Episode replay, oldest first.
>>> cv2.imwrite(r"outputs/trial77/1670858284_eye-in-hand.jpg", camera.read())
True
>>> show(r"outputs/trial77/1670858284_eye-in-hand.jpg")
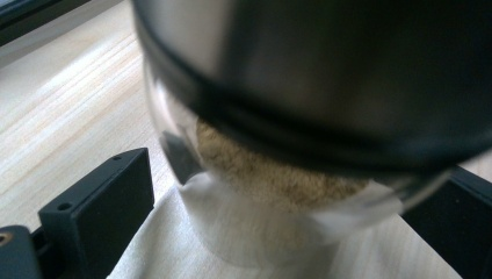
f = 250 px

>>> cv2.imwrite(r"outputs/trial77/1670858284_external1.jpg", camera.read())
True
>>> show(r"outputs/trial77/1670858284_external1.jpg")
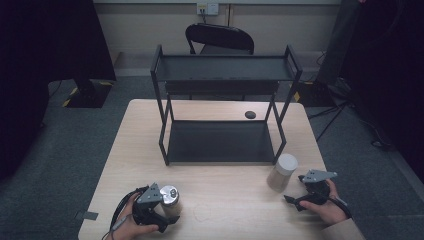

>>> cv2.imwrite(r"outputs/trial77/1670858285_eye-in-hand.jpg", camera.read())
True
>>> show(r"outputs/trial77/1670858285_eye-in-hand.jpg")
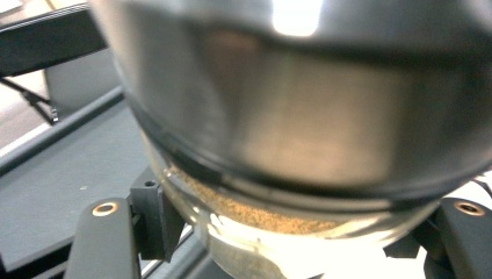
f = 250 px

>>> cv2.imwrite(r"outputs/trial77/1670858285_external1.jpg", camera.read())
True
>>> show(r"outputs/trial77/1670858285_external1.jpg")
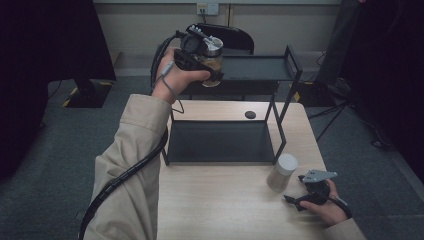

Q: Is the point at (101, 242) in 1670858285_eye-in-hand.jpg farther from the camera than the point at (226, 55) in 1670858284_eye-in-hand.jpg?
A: No
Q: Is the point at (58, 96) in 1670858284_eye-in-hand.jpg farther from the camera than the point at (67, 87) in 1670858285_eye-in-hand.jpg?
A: No
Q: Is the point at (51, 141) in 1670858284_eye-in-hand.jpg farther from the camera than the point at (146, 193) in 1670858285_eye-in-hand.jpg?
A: Yes
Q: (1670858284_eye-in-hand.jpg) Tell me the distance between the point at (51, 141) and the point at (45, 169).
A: 17 millimetres
